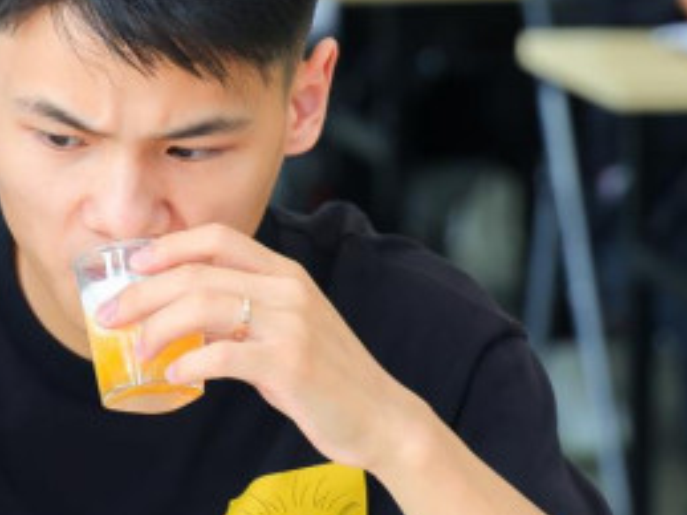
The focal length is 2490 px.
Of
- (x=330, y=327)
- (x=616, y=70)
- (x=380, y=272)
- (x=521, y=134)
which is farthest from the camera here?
(x=521, y=134)

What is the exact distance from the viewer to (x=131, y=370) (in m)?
1.34

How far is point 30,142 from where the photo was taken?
1.43m

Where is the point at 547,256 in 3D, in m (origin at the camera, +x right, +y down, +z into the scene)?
(0.40, 0.00, 4.90)

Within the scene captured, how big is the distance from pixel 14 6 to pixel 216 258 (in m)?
0.22

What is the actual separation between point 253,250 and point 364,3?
154 inches

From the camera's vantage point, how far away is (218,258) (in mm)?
1323

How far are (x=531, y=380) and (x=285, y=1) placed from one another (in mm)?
299

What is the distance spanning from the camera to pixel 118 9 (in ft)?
4.59

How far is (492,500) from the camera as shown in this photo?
139 centimetres

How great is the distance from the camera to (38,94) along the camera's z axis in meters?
1.41

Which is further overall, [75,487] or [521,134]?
[521,134]

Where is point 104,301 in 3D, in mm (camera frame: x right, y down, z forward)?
(-128, 23, 1336)

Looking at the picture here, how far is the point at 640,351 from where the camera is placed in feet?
12.7

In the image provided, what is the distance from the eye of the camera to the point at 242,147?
4.72ft

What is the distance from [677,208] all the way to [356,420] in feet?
8.63

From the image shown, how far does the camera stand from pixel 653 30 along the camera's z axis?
430 centimetres

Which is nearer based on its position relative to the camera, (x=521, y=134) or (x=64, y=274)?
(x=64, y=274)

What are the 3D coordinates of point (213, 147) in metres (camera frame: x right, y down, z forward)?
(-0.07, -0.06, 1.43)

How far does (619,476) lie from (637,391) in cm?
50

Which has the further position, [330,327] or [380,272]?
[380,272]

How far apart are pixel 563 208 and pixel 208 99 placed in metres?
2.93

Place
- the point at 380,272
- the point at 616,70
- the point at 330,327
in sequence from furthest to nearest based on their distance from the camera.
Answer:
the point at 616,70, the point at 380,272, the point at 330,327
